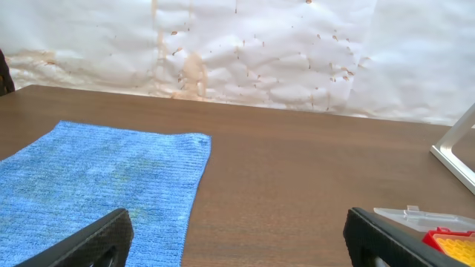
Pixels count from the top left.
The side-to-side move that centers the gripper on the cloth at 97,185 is 0.201 m to the left.
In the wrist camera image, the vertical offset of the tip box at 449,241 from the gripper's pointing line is 0.122 m down.
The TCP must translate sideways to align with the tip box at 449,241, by 0.204 m to the right.
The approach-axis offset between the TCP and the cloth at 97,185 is 0.184 m.
